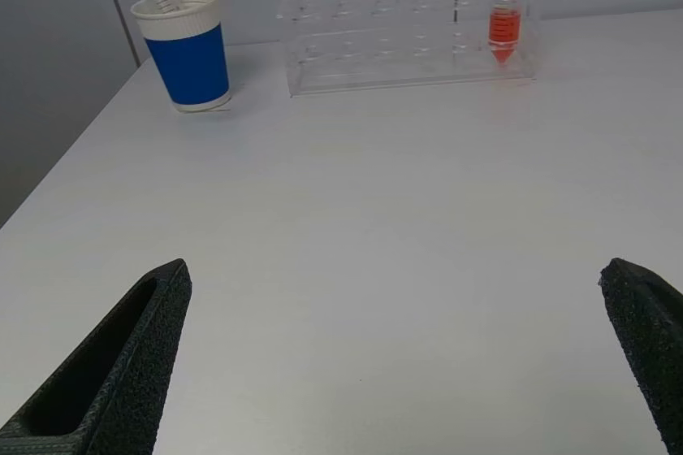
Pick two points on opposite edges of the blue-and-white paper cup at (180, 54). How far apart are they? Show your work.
Physical size ≈ 6.8 cm
Opposite edges: (152, 58), (224, 48)
Size in the image = √((224 − 152)² + (58 − 48)²) = 73 px
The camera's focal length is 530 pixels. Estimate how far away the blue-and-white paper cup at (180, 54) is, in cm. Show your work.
Depth = focal length × physical size ÷ size in the image = 530 × 6.8 ÷ 73 = 49.4 cm
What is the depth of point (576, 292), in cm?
29.2
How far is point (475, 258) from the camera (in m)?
0.320
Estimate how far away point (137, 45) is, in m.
0.680
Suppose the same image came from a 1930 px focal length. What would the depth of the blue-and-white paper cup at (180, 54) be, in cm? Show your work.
Depth = focal length × physical size ÷ size in the image = 1930 × 6.8 ÷ 73 = 179.8 cm
